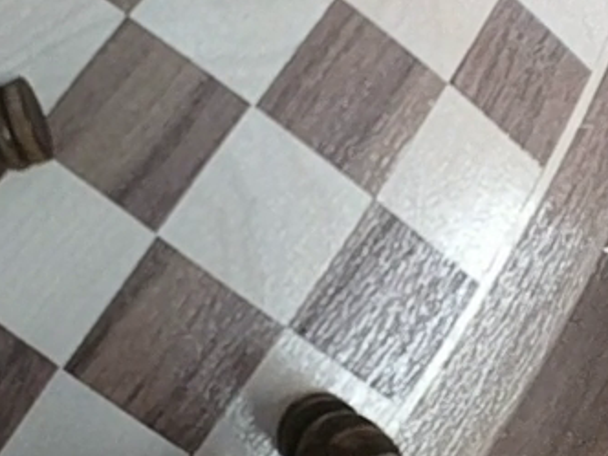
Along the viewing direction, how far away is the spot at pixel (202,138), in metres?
0.11 m.
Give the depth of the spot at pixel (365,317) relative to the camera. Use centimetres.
12 cm.
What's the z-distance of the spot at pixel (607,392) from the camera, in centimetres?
17 cm.
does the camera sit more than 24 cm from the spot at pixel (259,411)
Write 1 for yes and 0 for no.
0
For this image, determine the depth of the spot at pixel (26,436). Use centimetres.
10 cm.
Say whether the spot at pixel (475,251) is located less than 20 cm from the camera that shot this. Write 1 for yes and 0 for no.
1
